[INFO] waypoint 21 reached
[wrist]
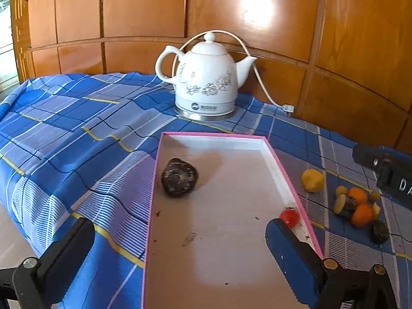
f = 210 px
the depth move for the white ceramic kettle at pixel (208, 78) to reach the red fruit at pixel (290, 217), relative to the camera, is closer
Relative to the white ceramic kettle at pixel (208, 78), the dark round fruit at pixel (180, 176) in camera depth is closer.
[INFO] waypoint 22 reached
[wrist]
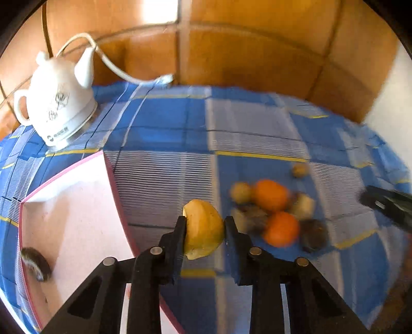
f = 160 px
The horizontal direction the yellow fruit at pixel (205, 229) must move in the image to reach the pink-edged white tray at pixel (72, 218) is left.
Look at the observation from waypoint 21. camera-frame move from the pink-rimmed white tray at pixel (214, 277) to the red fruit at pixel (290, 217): 10.2 cm to the right, 5.0 cm up and 3.7 cm forward
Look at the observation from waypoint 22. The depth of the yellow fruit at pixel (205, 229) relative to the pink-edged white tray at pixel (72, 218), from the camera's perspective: closer.
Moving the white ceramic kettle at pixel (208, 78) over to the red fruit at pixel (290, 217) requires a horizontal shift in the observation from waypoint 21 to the right.
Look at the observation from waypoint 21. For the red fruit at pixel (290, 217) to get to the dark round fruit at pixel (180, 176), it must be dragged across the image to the left.
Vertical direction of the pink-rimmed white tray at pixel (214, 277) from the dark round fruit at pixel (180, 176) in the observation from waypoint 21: down
